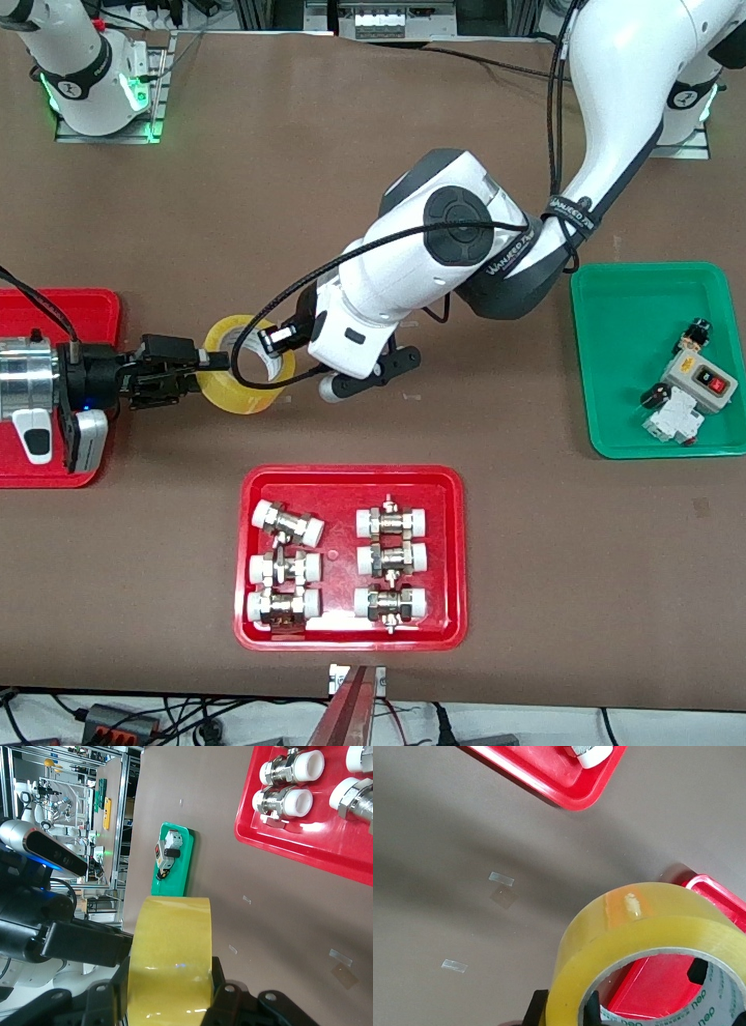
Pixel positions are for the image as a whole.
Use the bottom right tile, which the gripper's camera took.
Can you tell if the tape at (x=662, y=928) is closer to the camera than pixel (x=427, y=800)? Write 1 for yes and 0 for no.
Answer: 1
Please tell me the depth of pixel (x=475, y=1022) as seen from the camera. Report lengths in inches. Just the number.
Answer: 18.3
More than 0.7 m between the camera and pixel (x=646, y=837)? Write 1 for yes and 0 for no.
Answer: 0
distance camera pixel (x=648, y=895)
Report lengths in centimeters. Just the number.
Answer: 14.0
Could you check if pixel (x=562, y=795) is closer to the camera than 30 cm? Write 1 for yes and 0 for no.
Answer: 0
